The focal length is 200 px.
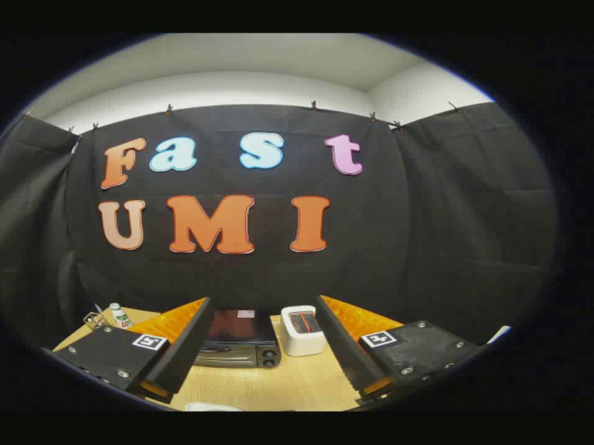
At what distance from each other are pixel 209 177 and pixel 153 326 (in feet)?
2.884

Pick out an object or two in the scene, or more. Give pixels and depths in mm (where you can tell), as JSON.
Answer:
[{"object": "small white bottle", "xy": [118, 316], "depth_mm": 442}, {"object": "white pop-up toaster", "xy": [302, 330], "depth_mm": 540}, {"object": "light wooden table", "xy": [259, 386]}, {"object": "white wall", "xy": [234, 86], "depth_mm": 1053}, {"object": "black cloth wall", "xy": [450, 235]}, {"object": "toaster oven", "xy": [237, 340], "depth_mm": 444}]

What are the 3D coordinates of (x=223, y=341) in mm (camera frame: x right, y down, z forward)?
(-184, 371, 431)

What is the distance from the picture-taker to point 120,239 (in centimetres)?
72.7

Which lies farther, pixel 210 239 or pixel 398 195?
pixel 398 195

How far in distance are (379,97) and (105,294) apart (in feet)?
8.581

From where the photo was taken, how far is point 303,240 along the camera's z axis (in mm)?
936

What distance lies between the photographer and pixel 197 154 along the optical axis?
2.731 ft

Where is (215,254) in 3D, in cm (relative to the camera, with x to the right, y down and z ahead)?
(-36.3, 16.3, 84.2)

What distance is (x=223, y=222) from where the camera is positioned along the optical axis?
851mm

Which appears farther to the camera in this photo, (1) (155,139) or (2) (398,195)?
(2) (398,195)

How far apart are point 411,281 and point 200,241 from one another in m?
1.199

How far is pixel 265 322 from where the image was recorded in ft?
1.848

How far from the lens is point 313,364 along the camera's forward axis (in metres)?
0.516

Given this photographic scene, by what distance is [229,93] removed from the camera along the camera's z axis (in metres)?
1.043

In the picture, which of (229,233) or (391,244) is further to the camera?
(391,244)

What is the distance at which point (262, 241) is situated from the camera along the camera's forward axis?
891 mm

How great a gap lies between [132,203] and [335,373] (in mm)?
1194
